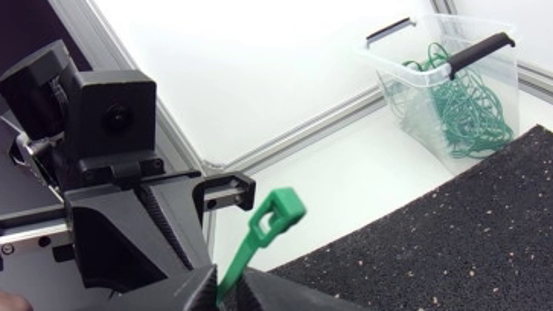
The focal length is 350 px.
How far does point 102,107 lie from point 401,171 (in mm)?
483

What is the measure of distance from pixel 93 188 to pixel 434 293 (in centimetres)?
33.4

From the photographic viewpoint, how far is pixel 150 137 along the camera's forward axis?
0.19 meters

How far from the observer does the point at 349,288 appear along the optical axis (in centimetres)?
38.4

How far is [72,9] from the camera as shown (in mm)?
606

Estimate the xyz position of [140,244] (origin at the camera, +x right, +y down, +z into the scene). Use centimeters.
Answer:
(-5.4, 3.6, 12.8)

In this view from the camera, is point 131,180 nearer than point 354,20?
Yes

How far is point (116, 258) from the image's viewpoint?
15.4 centimetres

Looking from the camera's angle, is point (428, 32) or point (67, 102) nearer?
point (67, 102)

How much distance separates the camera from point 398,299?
0.34 m

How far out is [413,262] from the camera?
14.49 inches

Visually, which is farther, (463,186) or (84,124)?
(463,186)

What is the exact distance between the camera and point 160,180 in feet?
0.60

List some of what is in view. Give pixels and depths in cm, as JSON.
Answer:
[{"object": "bin", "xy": [451, 69], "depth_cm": 36.2}]

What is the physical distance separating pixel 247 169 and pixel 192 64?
0.27 m

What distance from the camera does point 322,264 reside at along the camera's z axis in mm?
439

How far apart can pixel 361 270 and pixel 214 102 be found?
516 mm

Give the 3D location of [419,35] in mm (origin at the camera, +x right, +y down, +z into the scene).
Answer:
(286, -236, 615)
